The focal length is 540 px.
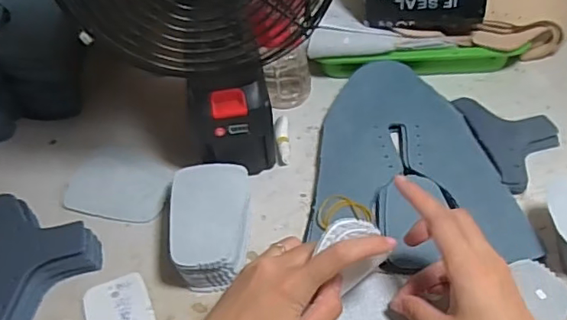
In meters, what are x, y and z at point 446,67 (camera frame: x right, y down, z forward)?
(0.195, -0.110, 0.645)

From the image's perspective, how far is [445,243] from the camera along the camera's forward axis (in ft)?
1.145

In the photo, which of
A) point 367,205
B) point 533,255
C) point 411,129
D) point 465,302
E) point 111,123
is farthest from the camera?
point 111,123

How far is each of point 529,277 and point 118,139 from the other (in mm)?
426

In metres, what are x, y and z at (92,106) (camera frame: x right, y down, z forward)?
(-0.221, -0.061, 0.623)

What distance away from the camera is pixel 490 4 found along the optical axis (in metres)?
0.611

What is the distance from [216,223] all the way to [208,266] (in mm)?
42

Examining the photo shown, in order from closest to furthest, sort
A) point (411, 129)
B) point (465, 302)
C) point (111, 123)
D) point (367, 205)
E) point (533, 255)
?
point (465, 302) < point (533, 255) < point (367, 205) < point (411, 129) < point (111, 123)

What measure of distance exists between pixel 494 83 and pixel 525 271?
0.873 feet

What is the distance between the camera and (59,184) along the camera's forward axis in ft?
1.786

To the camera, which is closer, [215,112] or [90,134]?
[215,112]

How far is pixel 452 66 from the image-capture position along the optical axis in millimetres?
642

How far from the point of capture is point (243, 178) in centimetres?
49.6

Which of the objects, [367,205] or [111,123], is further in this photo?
[111,123]

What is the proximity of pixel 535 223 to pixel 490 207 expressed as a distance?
0.044m

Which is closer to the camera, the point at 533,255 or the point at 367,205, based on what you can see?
the point at 533,255

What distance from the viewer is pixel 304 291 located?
34.8 cm

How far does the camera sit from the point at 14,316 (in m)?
0.431

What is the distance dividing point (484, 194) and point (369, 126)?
0.133 metres

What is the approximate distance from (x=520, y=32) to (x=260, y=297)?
43.5cm

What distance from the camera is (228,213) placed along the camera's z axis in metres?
0.469

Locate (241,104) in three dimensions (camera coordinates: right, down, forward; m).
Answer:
(-0.038, -0.049, 0.479)

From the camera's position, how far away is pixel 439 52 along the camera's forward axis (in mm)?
599
